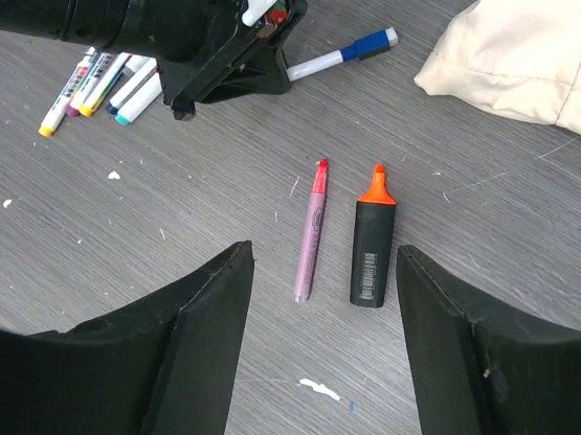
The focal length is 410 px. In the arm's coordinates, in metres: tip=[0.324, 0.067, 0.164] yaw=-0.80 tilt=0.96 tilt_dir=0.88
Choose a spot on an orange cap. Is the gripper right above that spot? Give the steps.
Orange cap: pixel (375, 196)
Spot straight below the gripper: (355, 243)
Gap right in the picture: about 0.014 m
Gap up in the picture: about 0.033 m
Picture right, in the arm's axes = (cos(yaw), sin(yaw)) = (cos(-0.80), sin(-0.80)) = (0.697, -0.717)
Picture up, in the arm's axes = (-sin(yaw), cos(yaw)) = (0.717, 0.697)
Move = gap right * picture right + gap up * picture up = 0.014 * (0.697, -0.717) + 0.033 * (0.717, 0.697) = (0.033, 0.013) m
New position = tip + move = (0.324, 0.067) + (0.033, 0.013) = (0.357, 0.080) m
Distance to move = sqrt(0.033^2 + 0.013^2) = 0.035 m
Lined up (within 0.02 m)? 0.035 >= 0.02, so no
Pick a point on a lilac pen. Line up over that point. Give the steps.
Lilac pen: pixel (317, 198)
Spot straight below the gripper: (355, 243)
Gap right in the picture: about -0.027 m
Gap up in the picture: about 0.032 m
Picture right, in the arm's axes = (cos(yaw), sin(yaw)) = (cos(-0.80), sin(-0.80)) = (0.697, -0.717)
Picture up, in the arm's axes = (-sin(yaw), cos(yaw)) = (0.717, 0.697)
Move = gap right * picture right + gap up * picture up = -0.027 * (0.697, -0.717) + 0.032 * (0.717, 0.697) = (0.004, 0.042) m
New position = tip + move = (0.324, 0.067) + (0.004, 0.042) = (0.328, 0.109) m
Distance to move = sqrt(0.004^2 + 0.042^2) = 0.042 m
Lined up before the move (within 0.02 m)? 0.042 >= 0.02, so no
